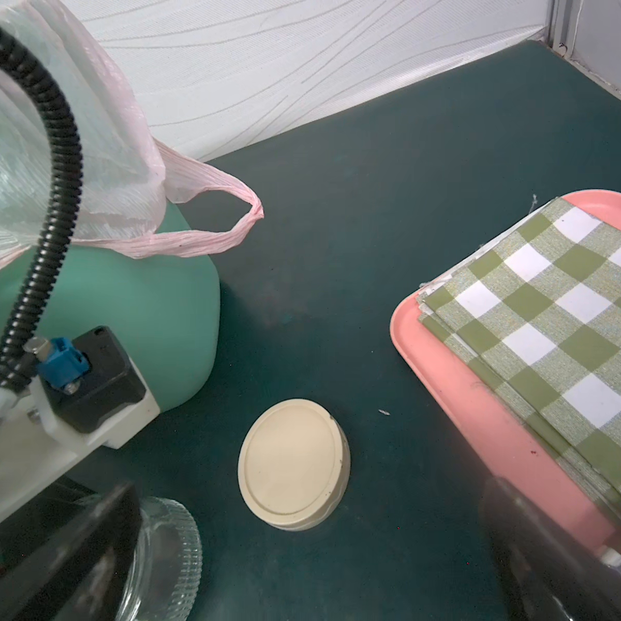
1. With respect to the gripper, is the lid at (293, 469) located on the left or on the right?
Left
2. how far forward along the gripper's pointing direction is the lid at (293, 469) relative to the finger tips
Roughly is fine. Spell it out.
Eleven centimetres
